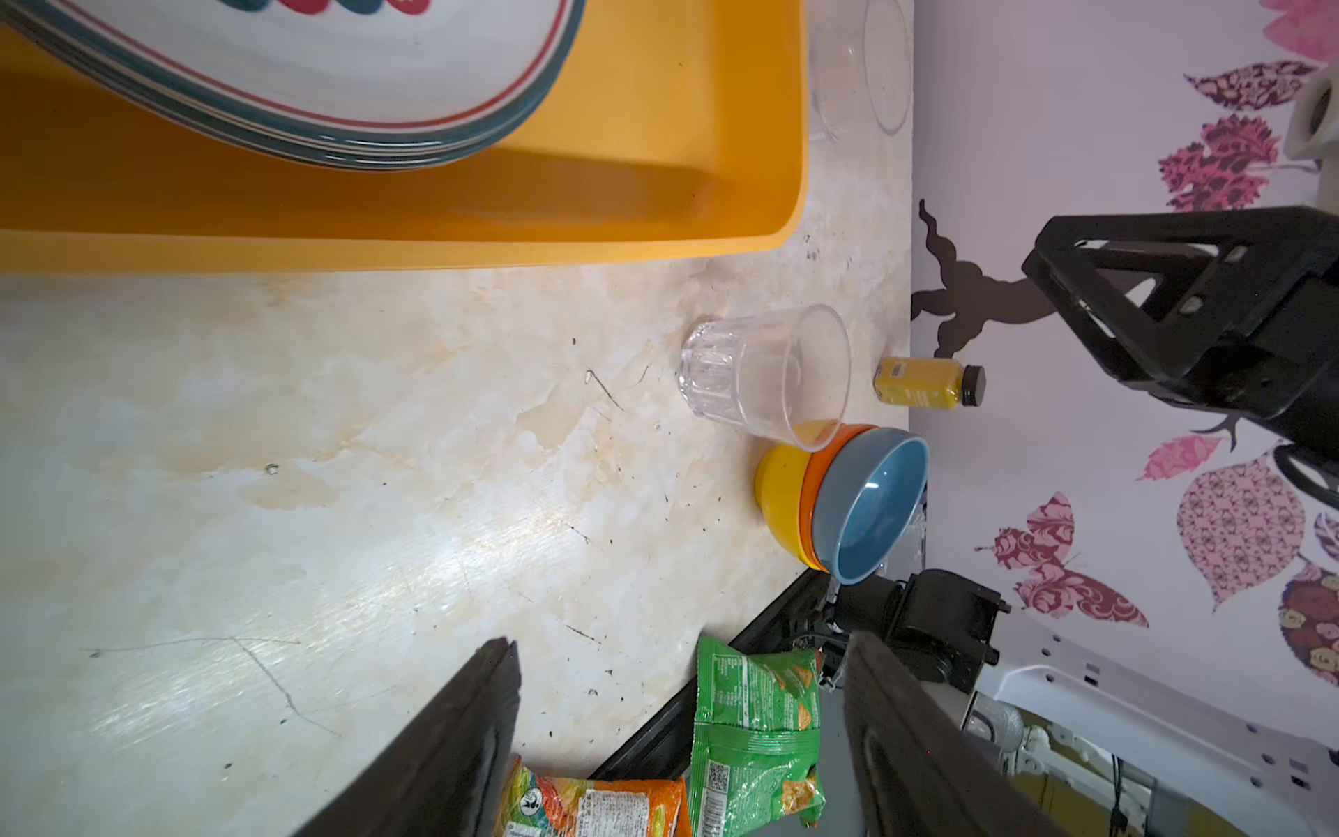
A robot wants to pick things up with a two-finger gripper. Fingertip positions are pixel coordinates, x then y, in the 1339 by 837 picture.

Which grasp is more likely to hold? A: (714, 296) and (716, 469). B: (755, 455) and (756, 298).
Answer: B

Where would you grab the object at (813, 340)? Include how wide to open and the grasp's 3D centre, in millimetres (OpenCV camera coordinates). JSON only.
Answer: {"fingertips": [[772, 449], [783, 301]], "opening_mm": 90, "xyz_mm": [66, -14, 302]}

